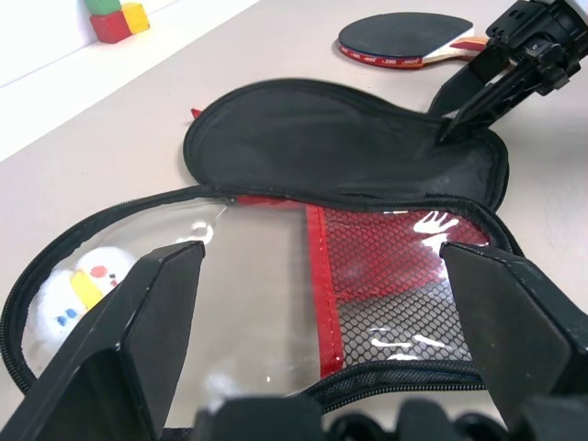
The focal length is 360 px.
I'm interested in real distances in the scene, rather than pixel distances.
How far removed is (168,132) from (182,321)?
1.000ft

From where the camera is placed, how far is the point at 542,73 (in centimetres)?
23.7

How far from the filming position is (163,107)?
1.266 feet

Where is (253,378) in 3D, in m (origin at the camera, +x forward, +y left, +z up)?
(0.185, 0.021, -0.080)

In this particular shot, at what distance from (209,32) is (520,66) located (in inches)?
17.47

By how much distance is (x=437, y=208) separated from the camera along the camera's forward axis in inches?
8.92

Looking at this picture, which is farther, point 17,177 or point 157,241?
point 17,177

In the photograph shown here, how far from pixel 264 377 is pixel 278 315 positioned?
0.035 meters

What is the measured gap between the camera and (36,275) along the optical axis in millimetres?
213

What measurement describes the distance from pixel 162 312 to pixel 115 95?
425mm

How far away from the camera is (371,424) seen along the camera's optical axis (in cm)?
5.6

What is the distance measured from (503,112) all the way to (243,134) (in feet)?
0.682

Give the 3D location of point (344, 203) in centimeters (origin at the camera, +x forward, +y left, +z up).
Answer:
(23.4, -3.3, 1.2)

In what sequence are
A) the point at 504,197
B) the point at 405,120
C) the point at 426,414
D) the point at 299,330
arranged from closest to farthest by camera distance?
the point at 426,414 < the point at 299,330 < the point at 504,197 < the point at 405,120

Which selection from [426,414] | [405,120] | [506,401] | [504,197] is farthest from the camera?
[405,120]

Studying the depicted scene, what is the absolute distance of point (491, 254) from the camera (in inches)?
3.27

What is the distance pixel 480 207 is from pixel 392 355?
0.113m

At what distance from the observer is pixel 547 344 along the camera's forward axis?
0.207ft

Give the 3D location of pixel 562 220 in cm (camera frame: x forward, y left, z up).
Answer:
(23.3, -17.4, 0.1)

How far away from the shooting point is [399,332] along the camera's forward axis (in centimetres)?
17.6

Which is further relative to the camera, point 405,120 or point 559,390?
point 405,120

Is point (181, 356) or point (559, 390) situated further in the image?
point (181, 356)

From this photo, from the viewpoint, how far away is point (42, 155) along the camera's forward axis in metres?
0.341
